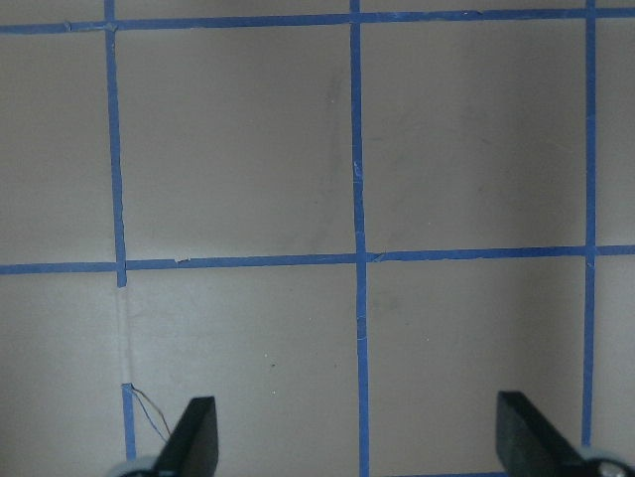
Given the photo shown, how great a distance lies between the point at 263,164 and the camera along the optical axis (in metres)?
0.47

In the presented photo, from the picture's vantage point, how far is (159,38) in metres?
0.46

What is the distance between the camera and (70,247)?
1.542ft

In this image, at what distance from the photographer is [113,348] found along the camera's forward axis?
1.569 ft

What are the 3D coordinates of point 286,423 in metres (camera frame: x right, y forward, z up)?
(-0.035, 0.486, -0.195)

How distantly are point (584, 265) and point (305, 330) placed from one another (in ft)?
0.98

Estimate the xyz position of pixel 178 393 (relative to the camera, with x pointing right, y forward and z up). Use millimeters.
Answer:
(-148, 483, -161)

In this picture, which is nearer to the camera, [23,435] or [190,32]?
[190,32]

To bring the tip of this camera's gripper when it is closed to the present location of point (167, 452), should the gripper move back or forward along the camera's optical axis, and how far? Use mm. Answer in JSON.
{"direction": "back", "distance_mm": 48}

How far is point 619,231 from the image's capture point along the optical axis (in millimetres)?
475

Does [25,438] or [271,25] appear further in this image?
[25,438]

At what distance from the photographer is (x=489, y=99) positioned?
46.4cm

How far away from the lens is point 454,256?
1.559 feet

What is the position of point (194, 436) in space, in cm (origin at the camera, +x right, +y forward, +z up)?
(-3.3, 12.2, -5.2)

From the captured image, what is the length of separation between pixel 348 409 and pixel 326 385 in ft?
0.12

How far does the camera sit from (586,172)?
470mm

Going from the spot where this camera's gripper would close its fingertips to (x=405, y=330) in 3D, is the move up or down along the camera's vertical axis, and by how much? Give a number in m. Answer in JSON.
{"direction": "down", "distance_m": 0.038}

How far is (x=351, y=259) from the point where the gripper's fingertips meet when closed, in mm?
317

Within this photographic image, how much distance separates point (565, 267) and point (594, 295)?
44mm

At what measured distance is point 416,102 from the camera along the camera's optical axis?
463mm

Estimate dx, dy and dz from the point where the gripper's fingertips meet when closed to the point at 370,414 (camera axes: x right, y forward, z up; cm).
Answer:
(4.2, 32.6, -12.8)

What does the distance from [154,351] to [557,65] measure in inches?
19.80

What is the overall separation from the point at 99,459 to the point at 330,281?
31.0 cm

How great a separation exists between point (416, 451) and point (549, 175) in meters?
0.32
